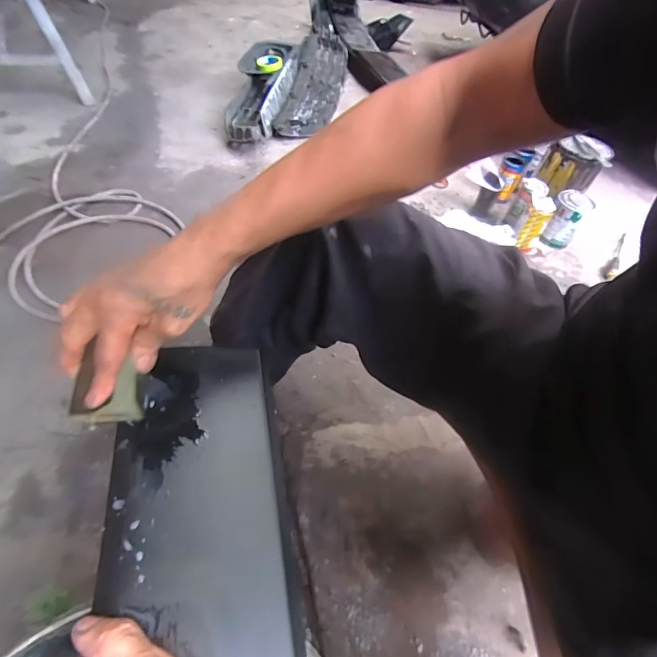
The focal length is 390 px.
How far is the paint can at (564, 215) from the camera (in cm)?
110.5
